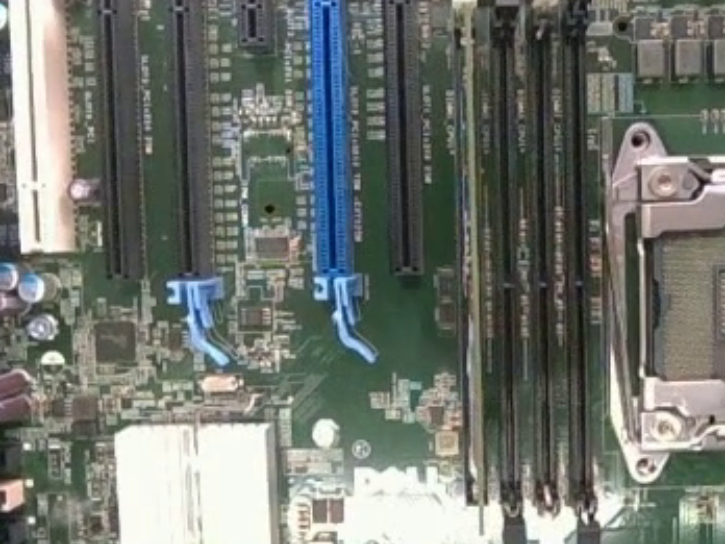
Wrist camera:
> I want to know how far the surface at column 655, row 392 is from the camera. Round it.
9 in
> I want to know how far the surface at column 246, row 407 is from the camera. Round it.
10 in
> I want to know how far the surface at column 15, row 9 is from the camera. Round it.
9 in
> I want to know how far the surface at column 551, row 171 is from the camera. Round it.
9 in
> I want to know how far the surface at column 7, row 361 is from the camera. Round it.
10 in
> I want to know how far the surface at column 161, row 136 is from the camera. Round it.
10 in
